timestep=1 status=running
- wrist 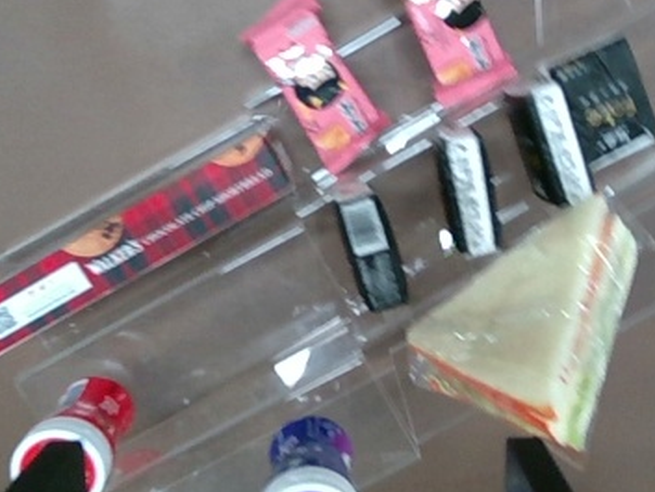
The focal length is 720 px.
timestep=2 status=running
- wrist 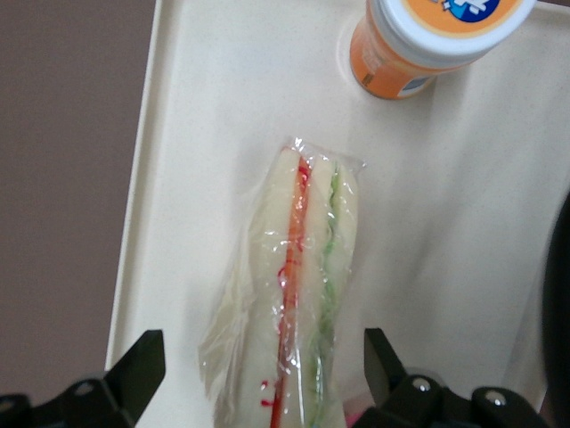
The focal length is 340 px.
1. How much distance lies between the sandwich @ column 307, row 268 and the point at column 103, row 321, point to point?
148 millimetres
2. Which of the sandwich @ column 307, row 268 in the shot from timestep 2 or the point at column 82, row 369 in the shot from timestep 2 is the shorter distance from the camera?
The sandwich @ column 307, row 268 in the shot from timestep 2
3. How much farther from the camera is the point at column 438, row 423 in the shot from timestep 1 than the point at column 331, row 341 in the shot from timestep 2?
453 millimetres
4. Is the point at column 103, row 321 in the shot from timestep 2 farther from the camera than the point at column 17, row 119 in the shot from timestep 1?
No
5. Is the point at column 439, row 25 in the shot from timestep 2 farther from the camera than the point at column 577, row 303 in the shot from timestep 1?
No
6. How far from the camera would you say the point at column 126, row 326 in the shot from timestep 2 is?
215 millimetres
